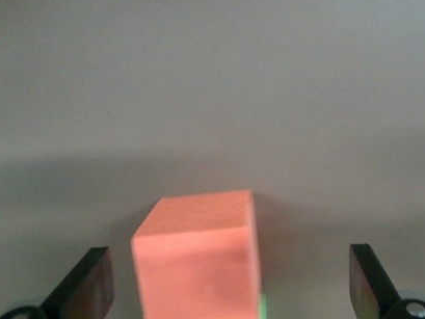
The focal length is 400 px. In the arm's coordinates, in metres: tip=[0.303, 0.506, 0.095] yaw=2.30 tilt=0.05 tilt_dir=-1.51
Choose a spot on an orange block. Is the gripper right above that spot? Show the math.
Orange block: pixel (196, 279)
Going straight down, the gripper lands at: (240, 215)
Offset right in the picture ≈ -0.021 m
Offset up in the picture ≈ -0.030 m
Picture right, in the arm's axes = (cos(yaw), sin(yaw)) = (cos(2.30), sin(2.30)) = (-0.666, 0.746)
Picture up, in the arm's axes = (-sin(yaw), cos(yaw)) = (-0.746, -0.666)
Move = offset right × picture right + offset up × picture up = -0.021 × (-0.666, 0.746) + (-0.030) × (-0.746, -0.666) = (0.036, 0.004) m
Target = tip + move = (0.303, 0.506) + (0.036, 0.004) = (0.339, 0.510) m
Distance to move = √(0.036² + 0.004²) = 0.036 m
Lined up (within 0.02 m)? 0.036 ≥ 0.02, so no
